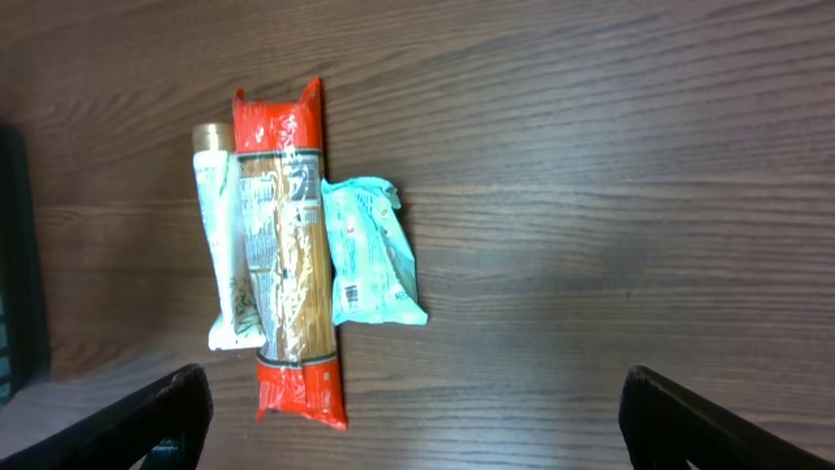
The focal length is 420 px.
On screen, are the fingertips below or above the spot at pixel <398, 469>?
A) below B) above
B
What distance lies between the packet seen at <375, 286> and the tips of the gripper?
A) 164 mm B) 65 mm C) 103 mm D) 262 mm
D
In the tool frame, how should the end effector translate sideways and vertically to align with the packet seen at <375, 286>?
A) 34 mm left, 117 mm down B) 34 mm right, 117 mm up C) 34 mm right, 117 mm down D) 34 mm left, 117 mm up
A
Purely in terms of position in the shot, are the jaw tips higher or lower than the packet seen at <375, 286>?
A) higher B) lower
B
